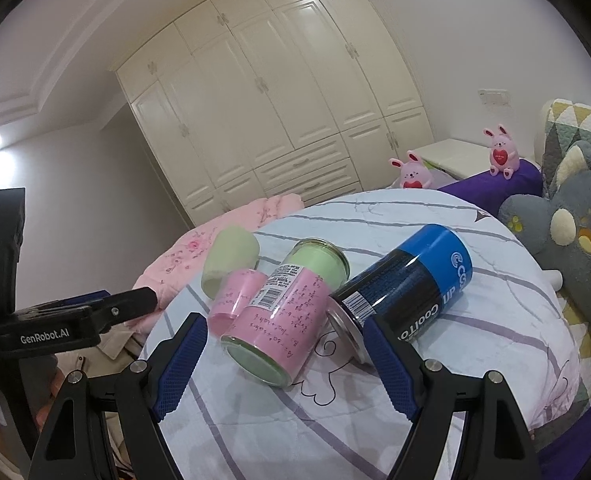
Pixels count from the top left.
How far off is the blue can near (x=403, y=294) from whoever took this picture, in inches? 5.7 inches
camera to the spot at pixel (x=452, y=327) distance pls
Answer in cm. 15.0 centimetres
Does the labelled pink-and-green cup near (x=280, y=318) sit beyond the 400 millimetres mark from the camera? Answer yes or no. no
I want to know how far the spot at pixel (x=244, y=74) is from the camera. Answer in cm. 164.4 centimetres
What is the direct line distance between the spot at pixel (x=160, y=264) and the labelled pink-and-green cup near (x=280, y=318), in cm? 123.2 centimetres
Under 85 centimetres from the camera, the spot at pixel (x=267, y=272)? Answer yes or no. yes
